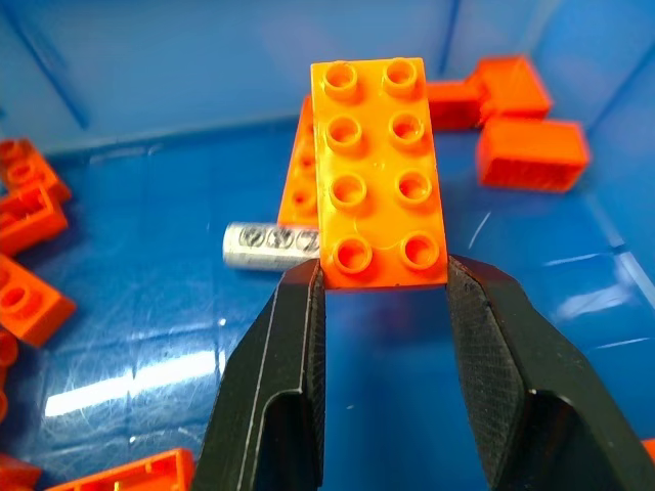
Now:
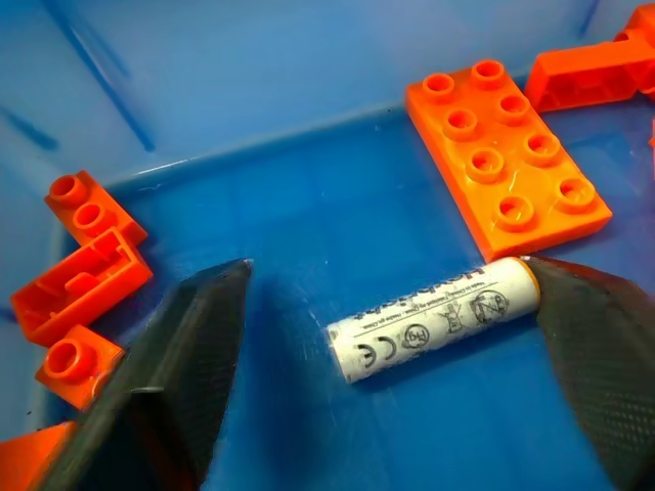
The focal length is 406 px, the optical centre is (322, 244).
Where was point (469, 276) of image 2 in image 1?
[300, 248]
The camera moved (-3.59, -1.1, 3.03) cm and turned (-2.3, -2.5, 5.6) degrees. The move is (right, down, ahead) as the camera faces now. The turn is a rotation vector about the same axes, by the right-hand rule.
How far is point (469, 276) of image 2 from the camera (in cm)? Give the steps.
Match in image 1: (300, 248)
Lens distortion: small
Corrected for the turn = (300, 248) rotated by (2.3, 2.5, -5.6) degrees = (317, 233)
Parallax in x = 317 - 469 = -152 px
Pixels from centre = 317 - 322 = -5 px
Depth = (focal length * move right - pixels from centre * move ahead) / parallax = (406 * (-3.59) - (-5) * 3.03) / (-152) = (-1457.54 - (-15.15)) / (-152) = -1442.39 / (-152) = 9.5 cm
